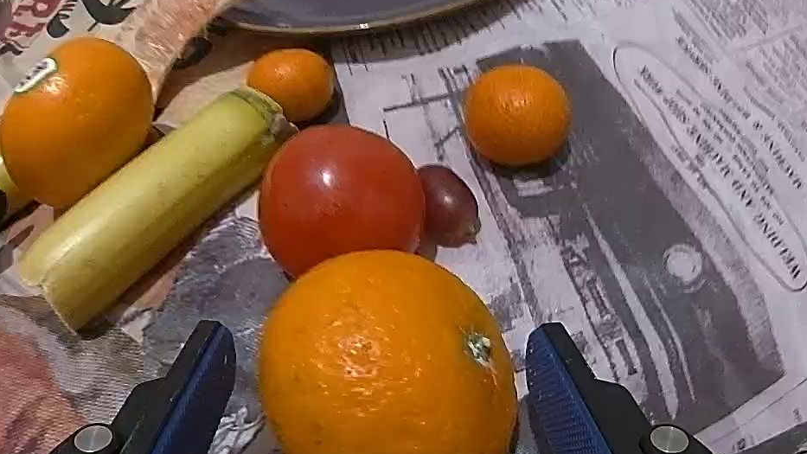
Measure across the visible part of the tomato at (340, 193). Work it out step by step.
True span ≈ 4.6 cm
Edge pixels: (259, 211), (418, 177)
Span in pixels = sqrt((418 - 259)^2 + (211 - 177)^2) = 163 px
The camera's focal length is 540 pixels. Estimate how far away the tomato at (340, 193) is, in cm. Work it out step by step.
Distance = focal length * true span / span in pixels = 540 * 4.6 / 163 = 15.2 cm
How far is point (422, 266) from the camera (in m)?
0.111
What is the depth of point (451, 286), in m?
0.109
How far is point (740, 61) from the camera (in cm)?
20.0
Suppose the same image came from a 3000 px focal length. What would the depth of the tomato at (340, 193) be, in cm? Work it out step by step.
Distance = focal length * true span / span in pixels = 3000 * 4.6 / 163 = 84.7 cm
